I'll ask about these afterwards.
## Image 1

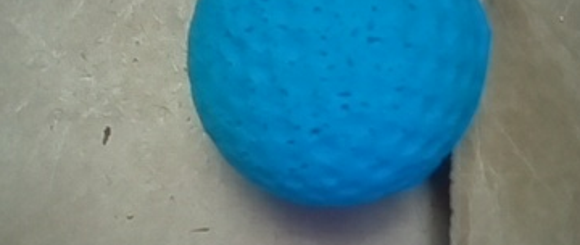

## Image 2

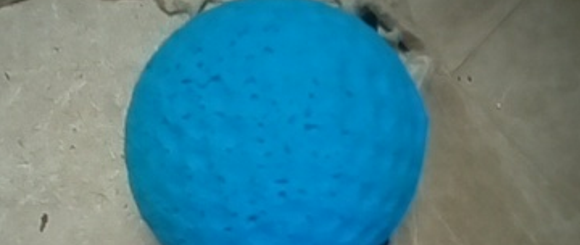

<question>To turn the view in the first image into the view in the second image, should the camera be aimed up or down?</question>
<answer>up</answer>
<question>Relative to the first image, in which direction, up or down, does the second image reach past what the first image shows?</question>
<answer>up</answer>
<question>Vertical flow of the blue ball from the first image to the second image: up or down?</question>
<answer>down</answer>
